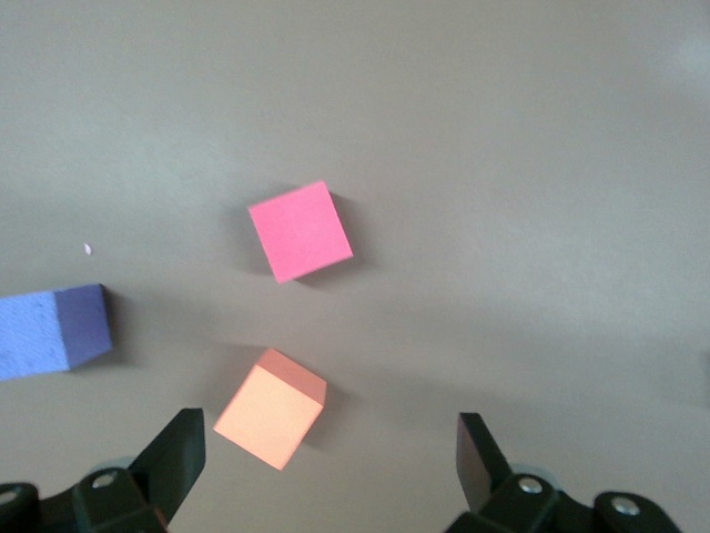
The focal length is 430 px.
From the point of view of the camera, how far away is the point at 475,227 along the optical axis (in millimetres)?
380

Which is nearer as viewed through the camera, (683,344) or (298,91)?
(298,91)

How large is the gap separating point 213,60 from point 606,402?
18.25 inches

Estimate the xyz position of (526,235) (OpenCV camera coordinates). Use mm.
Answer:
(150, -31, 382)

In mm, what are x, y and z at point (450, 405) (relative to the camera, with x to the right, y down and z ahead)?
(84, 122, 388)

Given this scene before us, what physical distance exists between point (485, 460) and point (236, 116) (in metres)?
0.339

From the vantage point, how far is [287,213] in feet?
1.029

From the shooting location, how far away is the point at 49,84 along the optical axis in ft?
1.174

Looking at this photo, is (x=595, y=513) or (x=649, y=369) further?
(x=649, y=369)

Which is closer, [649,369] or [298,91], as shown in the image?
[298,91]

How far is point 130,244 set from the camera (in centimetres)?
36.9

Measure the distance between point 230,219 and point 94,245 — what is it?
0.118 metres

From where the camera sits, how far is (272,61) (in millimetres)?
364

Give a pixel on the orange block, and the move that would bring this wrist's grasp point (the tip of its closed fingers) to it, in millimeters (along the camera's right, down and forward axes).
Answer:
(270,409), offset (-55, 40, 155)

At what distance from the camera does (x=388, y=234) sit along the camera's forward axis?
377 millimetres

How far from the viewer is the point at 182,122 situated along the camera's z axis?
364 millimetres

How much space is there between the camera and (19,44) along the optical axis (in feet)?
1.164

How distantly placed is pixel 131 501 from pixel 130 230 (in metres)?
0.322
